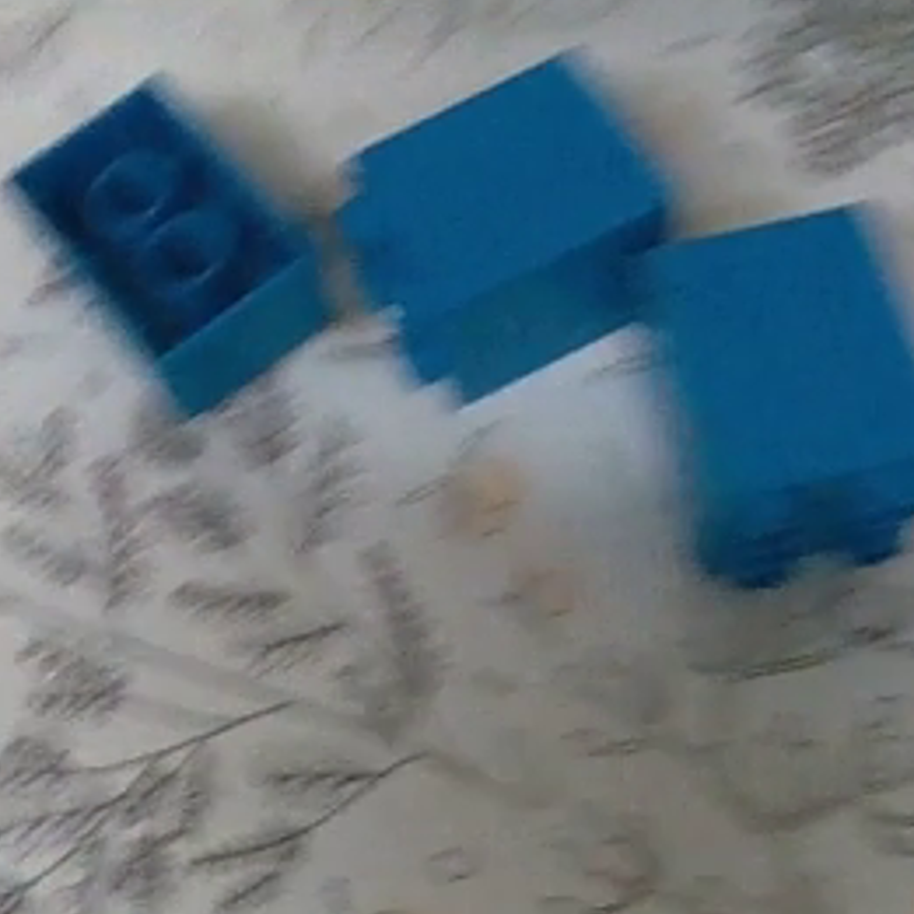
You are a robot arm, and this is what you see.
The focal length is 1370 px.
Q1. If a wiper moved rightward across the whole photo, which would it pass later, the blue lego at pixel (x=499, y=218) or the blue brick at pixel (x=204, y=271)? Return JSON.
A1. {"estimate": "the blue lego"}

Q2. Suppose the blue lego at pixel (x=499, y=218) stays put and the blue brick at pixel (x=204, y=271) is blown away from it. Would the blue brick at pixel (x=204, y=271) drift to the right in the photo? Return JSON.
A2. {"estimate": "no"}

